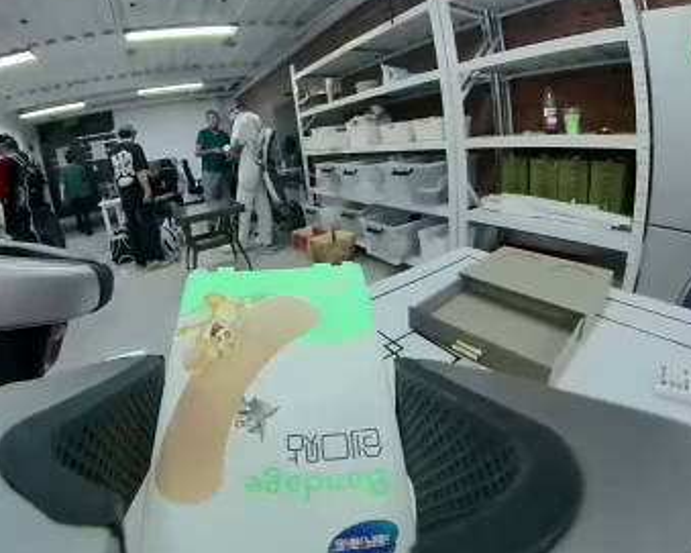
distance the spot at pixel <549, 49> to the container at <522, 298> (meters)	1.33
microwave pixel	Not in this picture.
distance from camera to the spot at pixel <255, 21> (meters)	3.05
